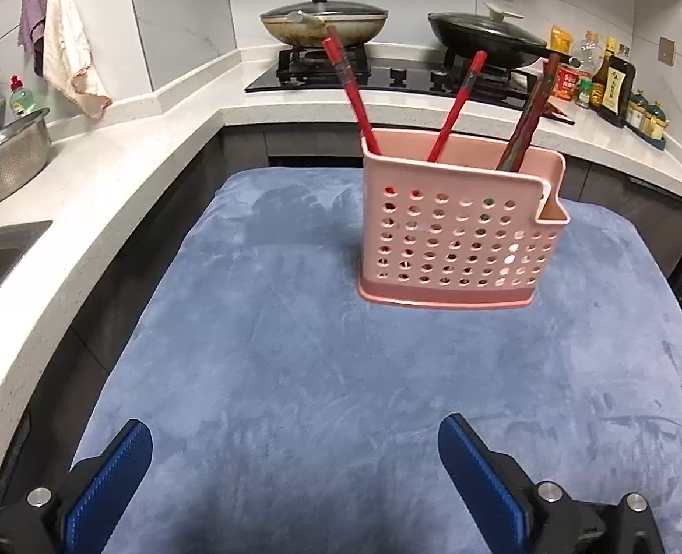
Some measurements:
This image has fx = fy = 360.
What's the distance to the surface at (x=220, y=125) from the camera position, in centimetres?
62.4 centimetres.

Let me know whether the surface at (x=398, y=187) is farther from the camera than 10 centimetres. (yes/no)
Yes.

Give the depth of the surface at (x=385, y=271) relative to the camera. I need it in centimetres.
31.3 centimetres.

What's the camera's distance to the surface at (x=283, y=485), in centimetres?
21.6 centimetres.

